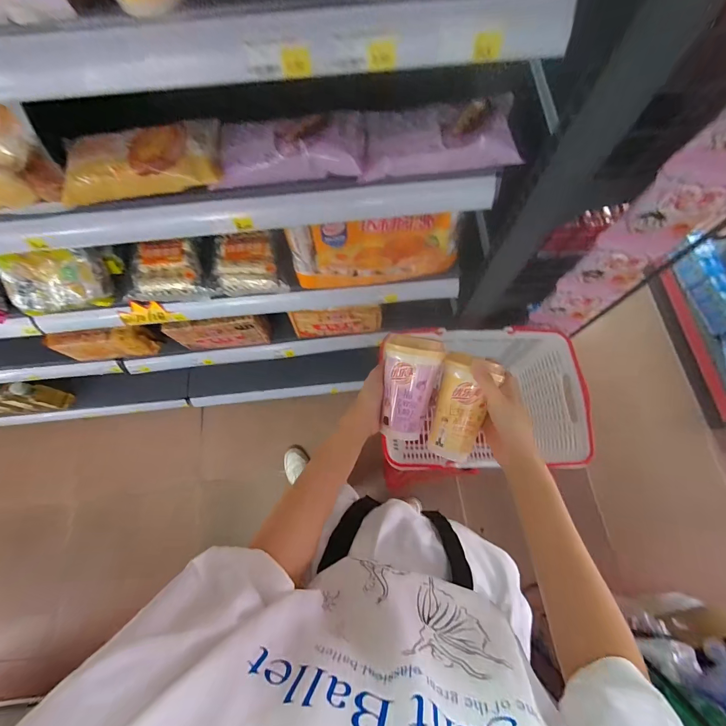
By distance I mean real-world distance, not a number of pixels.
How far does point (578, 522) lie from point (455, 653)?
123.3 centimetres

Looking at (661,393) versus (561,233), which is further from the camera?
(661,393)

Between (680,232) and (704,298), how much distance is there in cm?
100.4

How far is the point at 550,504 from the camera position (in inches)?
15.13

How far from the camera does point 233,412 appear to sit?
4.680 feet

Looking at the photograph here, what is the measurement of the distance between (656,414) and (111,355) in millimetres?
2050

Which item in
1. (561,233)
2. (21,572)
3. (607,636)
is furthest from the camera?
(21,572)

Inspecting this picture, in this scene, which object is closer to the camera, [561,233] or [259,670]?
[259,670]

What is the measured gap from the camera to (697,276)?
120.2 cm

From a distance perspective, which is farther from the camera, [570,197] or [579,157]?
[570,197]

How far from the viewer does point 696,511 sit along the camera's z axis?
1.485 meters

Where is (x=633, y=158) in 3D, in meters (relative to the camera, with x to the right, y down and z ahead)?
(0.333, -0.252, 0.432)

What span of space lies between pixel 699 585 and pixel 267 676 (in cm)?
212.9

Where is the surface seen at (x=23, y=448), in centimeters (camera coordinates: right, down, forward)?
(-127.7, 32.2, 131.8)

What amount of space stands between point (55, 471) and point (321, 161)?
163.0cm

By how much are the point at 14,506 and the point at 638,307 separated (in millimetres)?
2536

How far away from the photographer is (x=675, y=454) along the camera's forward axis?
4.947 ft

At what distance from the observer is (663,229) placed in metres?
0.505

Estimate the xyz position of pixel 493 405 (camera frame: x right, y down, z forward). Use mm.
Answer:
(159, 51, 426)

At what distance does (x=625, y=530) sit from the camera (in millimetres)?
1811

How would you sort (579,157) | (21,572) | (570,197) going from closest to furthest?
(579,157), (570,197), (21,572)

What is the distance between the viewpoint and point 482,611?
1.136ft

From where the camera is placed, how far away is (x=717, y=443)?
4.219 feet
